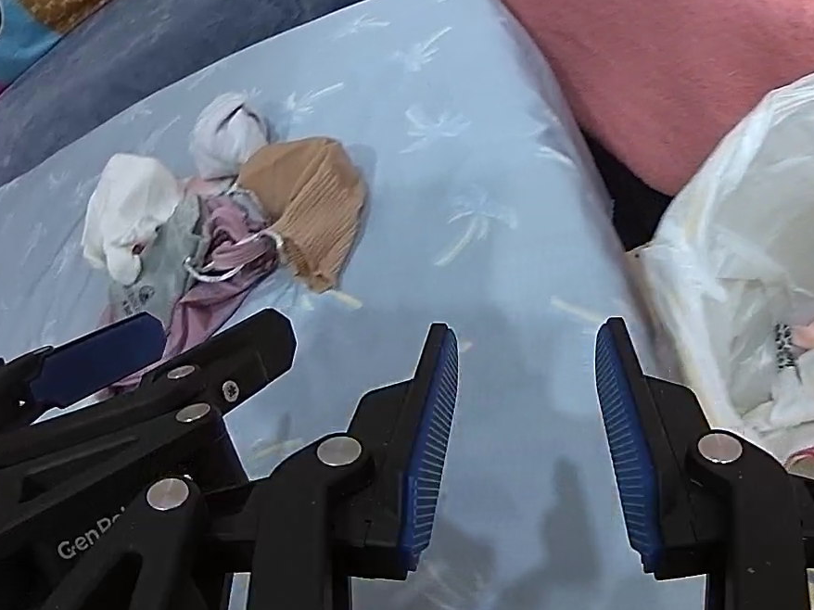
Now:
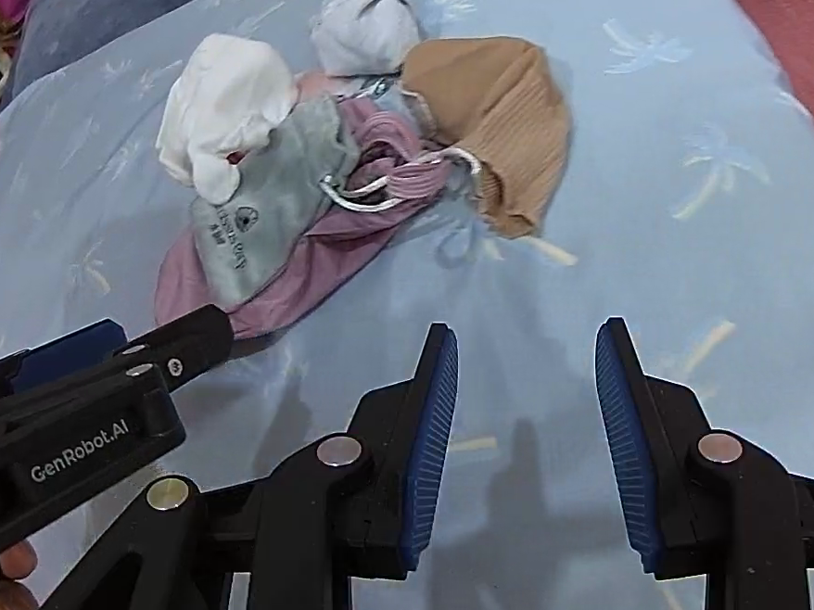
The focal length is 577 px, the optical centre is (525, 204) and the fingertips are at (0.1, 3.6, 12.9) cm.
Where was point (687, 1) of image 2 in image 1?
[478, 79]
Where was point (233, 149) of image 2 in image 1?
[132, 243]
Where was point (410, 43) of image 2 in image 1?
[256, 147]
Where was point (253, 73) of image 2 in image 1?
[146, 183]
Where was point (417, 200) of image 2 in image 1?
[249, 271]
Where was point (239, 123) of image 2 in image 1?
[133, 224]
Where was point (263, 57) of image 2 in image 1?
[152, 169]
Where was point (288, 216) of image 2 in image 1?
[170, 290]
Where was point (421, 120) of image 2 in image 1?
[256, 209]
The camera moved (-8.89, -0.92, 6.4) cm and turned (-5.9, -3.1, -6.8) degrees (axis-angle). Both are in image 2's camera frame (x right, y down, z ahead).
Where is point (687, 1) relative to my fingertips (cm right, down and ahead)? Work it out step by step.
Match in image 1: (478, 79)
Lens distortion: too large to triangulate
Depth by eye ≈ 29.8 cm
Right of the camera ≈ 9.0 cm
Down from the camera ≈ -11.3 cm
From the fingertips = (right, down, depth) − fingertips = (9.0, -11.3, 29.8) − (0.1, 3.6, 12.9) = (8.9, -14.9, 16.9) cm
Between the fingers? no
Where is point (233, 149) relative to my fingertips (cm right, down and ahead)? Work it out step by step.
Match in image 1: (132, 243)
Lens distortion: too large to triangulate
Depth by eye ≈ 25.9 cm
Right of the camera ≈ -14.5 cm
Down from the camera ≈ -2.7 cm
From the fingertips = (right, down, depth) − fingertips = (-14.5, -2.7, 25.9) − (0.1, 3.6, 12.9) = (-14.6, -6.3, 13.0) cm
Between the fingers? no
